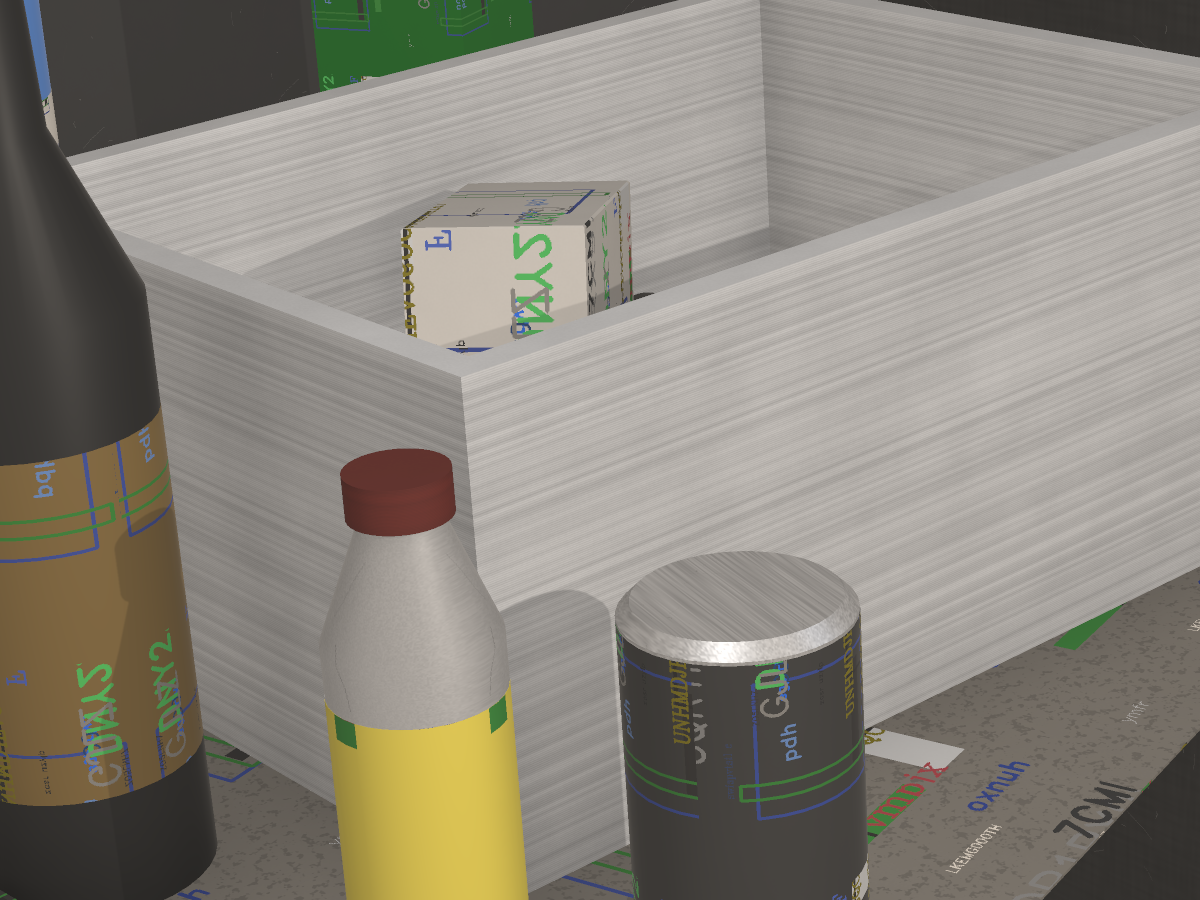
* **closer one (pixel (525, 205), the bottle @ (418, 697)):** the bottle @ (418, 697)
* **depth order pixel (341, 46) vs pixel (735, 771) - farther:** pixel (341, 46)
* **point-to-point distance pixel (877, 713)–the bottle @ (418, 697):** 241 millimetres
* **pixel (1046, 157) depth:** 1119 millimetres
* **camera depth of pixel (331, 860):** 879 millimetres
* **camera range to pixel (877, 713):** 940 millimetres
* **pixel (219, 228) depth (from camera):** 1067 millimetres
